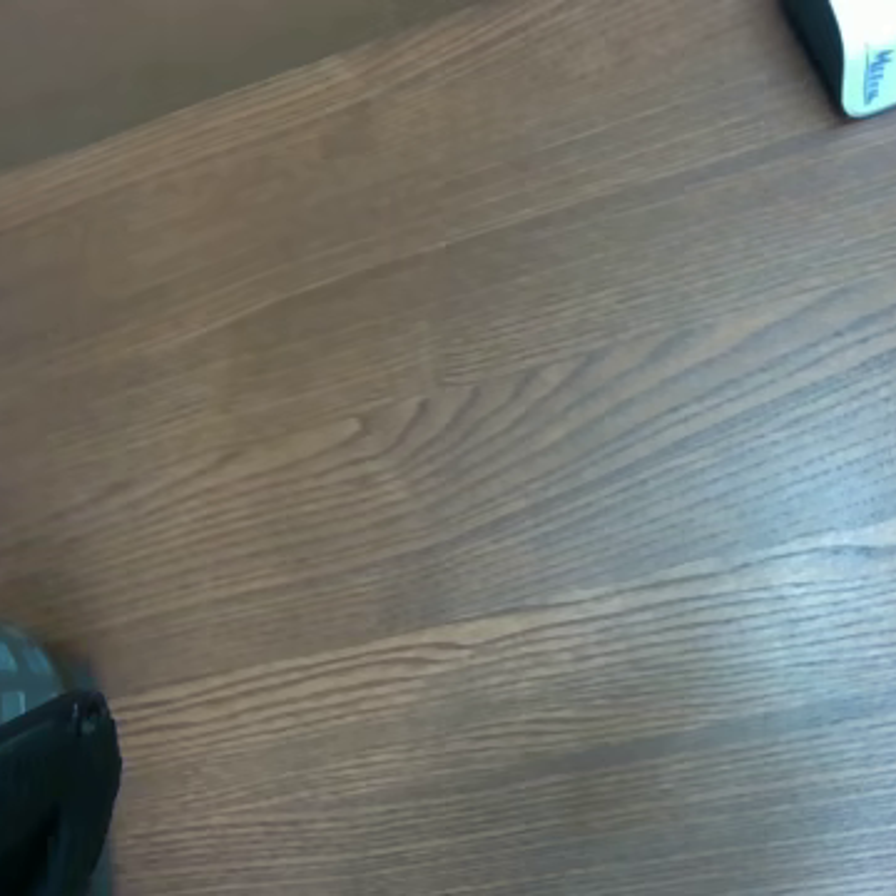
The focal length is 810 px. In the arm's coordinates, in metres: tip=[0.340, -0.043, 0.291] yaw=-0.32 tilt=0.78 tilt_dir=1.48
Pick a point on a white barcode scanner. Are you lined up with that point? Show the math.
White barcode scanner: at (892, 48)
Going straight down, the gripper lands at: (663, 710)
Error right in the image ≈ 0.125 m
Error up in the image ≈ 0.308 m
Image right, in the arm's axes = (cos(yaw), sin(yaw)) = (cos(-0.32), sin(-0.32)) = (0.949, -0.315)
Image up, in the arm's axes = (-sin(yaw), cos(yaw)) = (0.315, 0.949)
Move = error right × image right + error up × image up = 0.125 × (0.949, -0.315) + 0.308 × (0.315, 0.949) = (0.216, 0.253) m
Goal = tip + move = (0.340, -0.043) + (0.216, 0.253) = (0.556, 0.210) m
Distance to move = √(0.216² + 0.253²) = 0.333 m
Lined up (within 0.02 m)? 0.333 ≥ 0.02, so no
